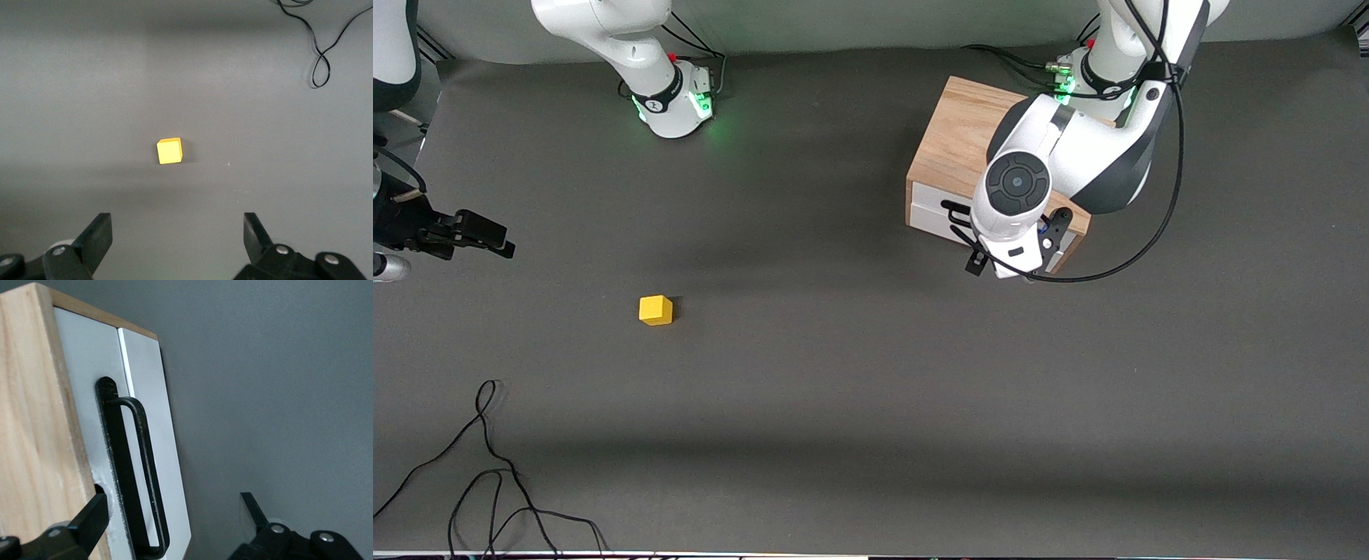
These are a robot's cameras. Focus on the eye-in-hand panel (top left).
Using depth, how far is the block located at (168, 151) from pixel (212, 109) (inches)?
roughly 6 in
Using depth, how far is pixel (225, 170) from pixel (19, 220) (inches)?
roughly 23 in
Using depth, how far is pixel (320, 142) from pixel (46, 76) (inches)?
roughly 27 in
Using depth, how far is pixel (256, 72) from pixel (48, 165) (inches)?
roughly 23 in
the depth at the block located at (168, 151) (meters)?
roughly 0.52 m
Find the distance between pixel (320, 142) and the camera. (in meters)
roughly 0.55 m
